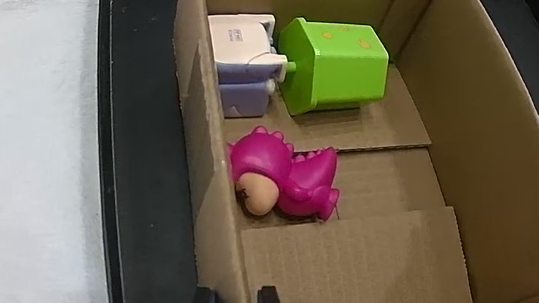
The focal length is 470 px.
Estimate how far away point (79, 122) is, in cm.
26.6
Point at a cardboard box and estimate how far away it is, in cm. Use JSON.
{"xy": [453, 231], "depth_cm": 25.5}
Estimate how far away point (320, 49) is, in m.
0.240
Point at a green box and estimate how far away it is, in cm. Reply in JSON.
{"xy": [342, 61], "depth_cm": 24.4}
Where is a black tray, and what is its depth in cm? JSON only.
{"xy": [142, 157], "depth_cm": 26.1}
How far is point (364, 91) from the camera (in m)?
0.257
